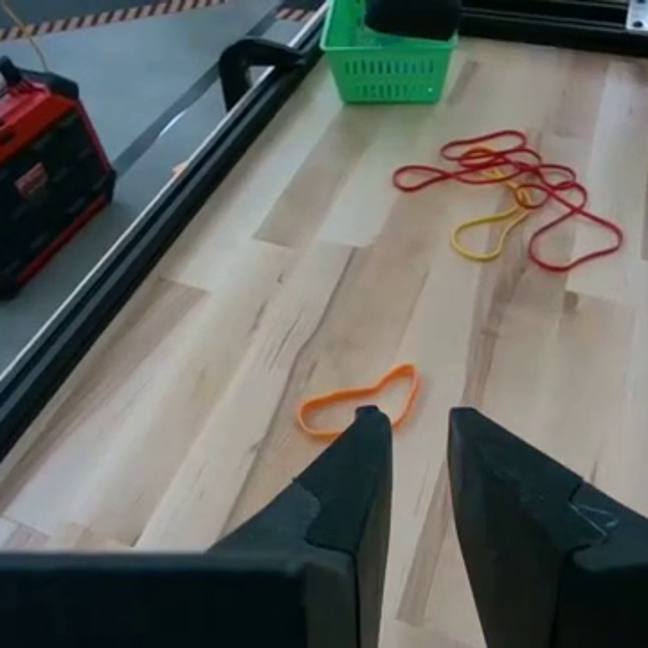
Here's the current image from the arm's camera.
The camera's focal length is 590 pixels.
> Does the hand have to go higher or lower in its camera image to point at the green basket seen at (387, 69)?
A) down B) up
B
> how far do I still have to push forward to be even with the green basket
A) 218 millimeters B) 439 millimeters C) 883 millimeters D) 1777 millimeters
B
